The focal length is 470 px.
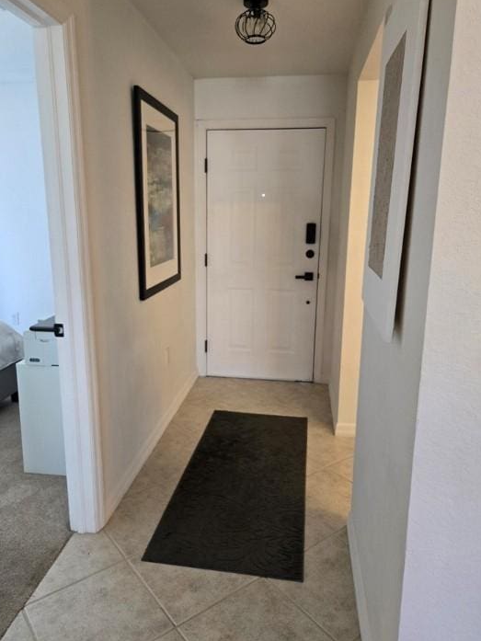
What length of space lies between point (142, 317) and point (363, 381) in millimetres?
1284

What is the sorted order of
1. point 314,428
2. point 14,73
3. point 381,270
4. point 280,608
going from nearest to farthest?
point 381,270, point 280,608, point 314,428, point 14,73

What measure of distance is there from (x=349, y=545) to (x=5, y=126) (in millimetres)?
4173

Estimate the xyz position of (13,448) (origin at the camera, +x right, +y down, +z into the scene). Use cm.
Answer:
(-137, 77, 283)

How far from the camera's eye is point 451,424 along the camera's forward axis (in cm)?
104

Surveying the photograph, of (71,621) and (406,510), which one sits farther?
(71,621)

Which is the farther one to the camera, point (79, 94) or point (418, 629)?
point (79, 94)

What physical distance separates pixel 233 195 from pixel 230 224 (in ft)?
0.76

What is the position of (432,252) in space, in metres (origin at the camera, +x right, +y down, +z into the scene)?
(0.40, -0.14, 0.98)

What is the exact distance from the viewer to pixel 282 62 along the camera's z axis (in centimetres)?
316

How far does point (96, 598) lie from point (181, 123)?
112 inches

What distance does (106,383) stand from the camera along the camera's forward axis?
215 cm

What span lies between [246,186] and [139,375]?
1.85 metres

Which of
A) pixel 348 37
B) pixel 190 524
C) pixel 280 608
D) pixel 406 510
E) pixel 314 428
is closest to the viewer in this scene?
pixel 406 510

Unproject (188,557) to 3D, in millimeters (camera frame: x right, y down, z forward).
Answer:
(-216, 992, 1971)

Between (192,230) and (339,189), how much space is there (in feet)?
3.88

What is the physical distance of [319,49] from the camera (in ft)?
9.40

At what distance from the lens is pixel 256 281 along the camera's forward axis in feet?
12.7

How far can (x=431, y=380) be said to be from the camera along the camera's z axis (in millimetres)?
1026

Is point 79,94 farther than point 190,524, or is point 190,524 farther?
point 190,524

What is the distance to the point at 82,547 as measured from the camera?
2011 mm

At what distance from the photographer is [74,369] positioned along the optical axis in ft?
6.40

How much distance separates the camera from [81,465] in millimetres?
2047
